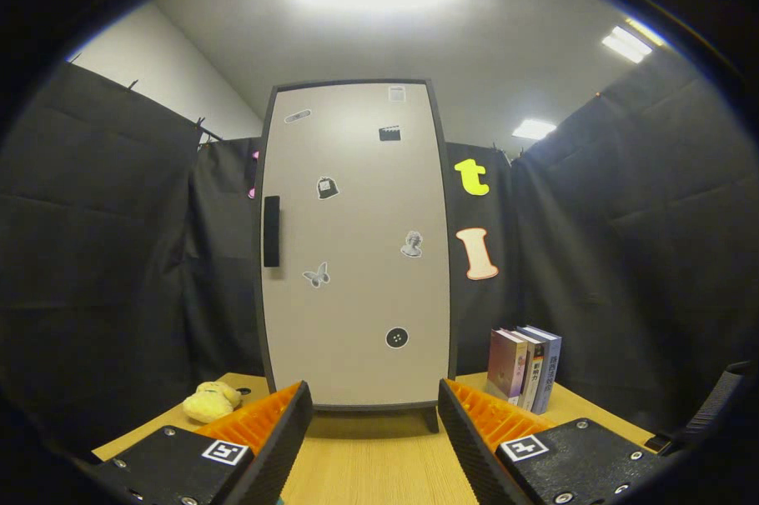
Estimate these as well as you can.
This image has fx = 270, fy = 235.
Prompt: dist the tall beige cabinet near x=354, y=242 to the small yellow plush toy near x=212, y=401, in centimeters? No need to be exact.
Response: about 51 cm

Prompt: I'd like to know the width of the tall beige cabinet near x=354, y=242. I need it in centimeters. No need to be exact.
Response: about 33 cm

